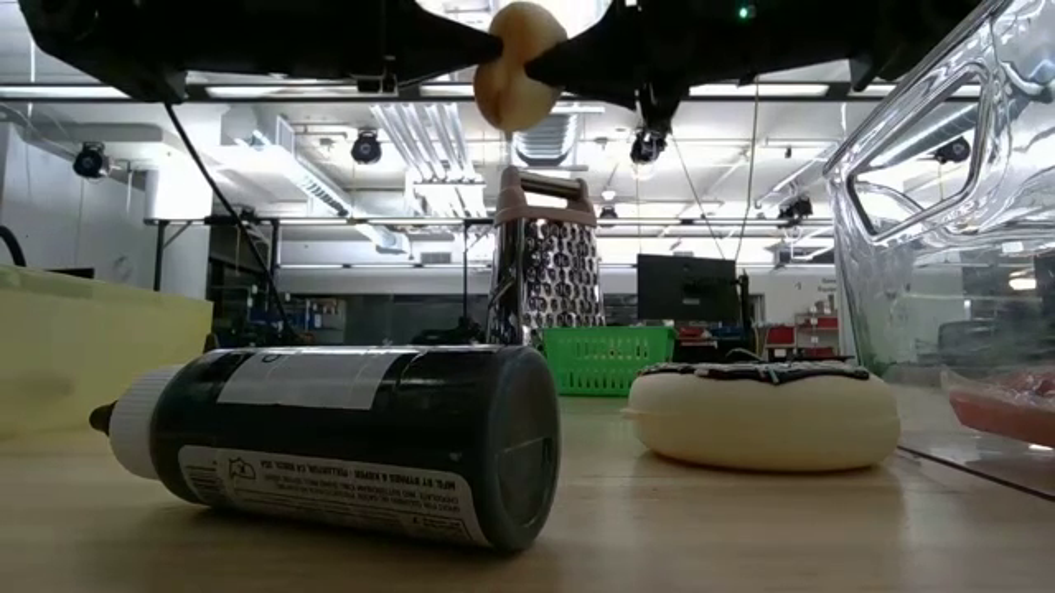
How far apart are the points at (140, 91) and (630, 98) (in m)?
0.327
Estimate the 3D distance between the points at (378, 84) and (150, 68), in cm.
14.9
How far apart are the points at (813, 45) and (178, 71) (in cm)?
38.6
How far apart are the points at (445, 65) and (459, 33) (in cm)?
2.1
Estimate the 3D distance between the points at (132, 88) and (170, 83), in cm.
5.3
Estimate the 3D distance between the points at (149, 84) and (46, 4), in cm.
6.0
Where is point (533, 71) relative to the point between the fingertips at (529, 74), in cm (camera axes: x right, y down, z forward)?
0.2, 0.1, -0.7
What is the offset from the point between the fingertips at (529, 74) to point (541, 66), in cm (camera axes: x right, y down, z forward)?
0.8, -0.1, -1.0
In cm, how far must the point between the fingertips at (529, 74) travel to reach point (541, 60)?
1.4
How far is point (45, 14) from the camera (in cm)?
31.4
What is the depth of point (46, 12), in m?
0.314
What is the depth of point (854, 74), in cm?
33.2
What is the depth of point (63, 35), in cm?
31.4
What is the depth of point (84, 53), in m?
0.318
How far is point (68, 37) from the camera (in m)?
0.316
